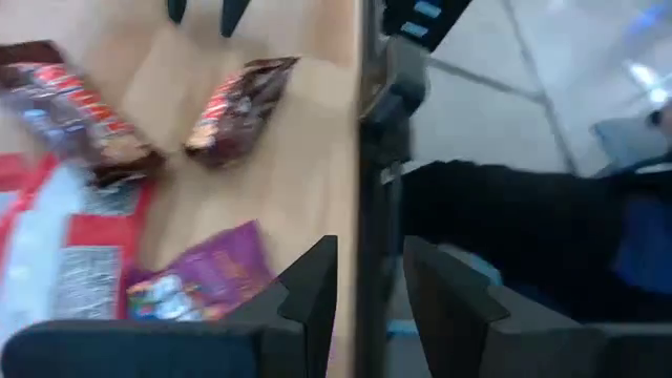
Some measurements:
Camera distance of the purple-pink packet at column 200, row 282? ~14.5 centimeters.
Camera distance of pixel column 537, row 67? ~192.1 centimeters.
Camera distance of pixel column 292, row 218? ~19.1 centimeters.
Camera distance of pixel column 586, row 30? ~229.9 centimeters.
